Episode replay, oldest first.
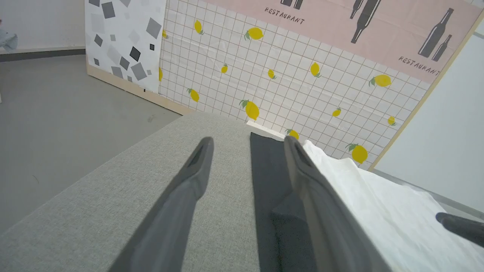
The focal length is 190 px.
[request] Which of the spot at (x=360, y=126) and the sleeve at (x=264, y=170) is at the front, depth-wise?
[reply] The sleeve at (x=264, y=170), I think.
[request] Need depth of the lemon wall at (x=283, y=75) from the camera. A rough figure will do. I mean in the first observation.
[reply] 89 centimeters from the camera.
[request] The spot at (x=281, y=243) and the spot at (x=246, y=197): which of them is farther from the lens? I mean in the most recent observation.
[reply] Looks like the spot at (x=246, y=197).
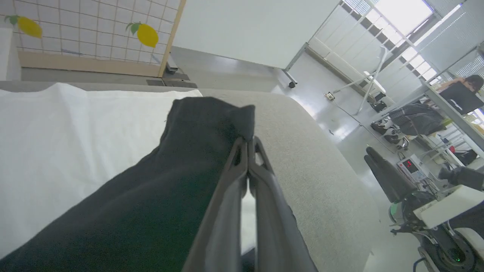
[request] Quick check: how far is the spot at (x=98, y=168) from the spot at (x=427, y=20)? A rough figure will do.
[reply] Estimated: 430 centimeters.
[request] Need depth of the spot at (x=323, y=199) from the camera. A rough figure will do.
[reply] That's 38 centimeters.
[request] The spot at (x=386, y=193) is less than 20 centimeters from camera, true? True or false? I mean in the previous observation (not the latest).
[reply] False
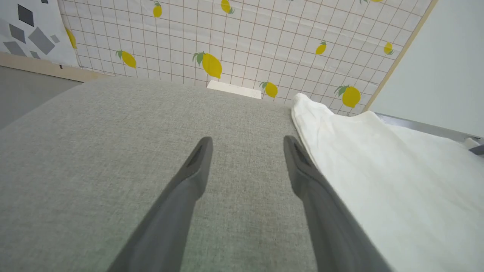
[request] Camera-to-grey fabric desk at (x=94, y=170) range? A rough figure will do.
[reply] Somewhere near 15 centimeters.
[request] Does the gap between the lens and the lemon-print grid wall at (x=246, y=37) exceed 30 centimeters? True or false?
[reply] True
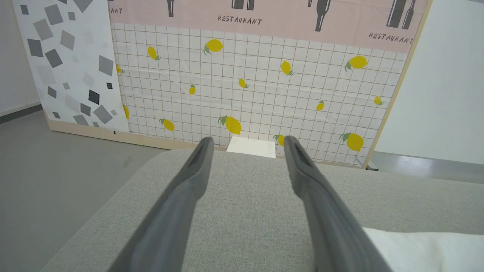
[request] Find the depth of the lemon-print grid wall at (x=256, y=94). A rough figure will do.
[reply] Close to 85 centimeters.
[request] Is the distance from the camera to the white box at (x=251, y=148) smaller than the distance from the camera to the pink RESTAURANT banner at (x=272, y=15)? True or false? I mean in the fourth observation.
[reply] False
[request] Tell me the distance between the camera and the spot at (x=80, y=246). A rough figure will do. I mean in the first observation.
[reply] That's 17 centimeters.
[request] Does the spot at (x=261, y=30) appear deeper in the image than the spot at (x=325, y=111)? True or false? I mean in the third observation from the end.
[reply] False
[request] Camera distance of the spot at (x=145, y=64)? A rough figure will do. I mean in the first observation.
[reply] The depth is 108 centimeters.
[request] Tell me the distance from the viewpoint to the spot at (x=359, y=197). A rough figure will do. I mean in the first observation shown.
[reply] Somewhere near 34 centimeters.
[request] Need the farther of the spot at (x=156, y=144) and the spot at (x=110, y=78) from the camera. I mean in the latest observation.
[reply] The spot at (x=156, y=144) lies farther out.
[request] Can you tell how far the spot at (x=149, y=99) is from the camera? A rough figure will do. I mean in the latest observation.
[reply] The depth is 93 centimeters.
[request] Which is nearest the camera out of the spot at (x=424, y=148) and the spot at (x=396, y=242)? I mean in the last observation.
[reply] The spot at (x=396, y=242) is closer to the camera.
